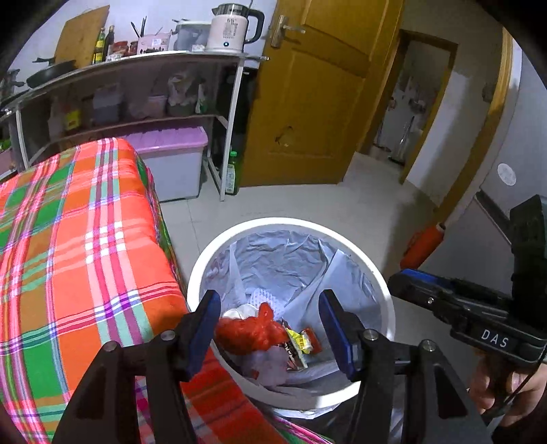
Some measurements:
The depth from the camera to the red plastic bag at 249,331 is 9 inches.
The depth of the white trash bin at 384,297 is 9 inches.
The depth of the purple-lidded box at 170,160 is 32 inches.
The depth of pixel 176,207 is 38 inches.
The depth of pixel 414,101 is 83 inches.
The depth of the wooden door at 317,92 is 35 inches.
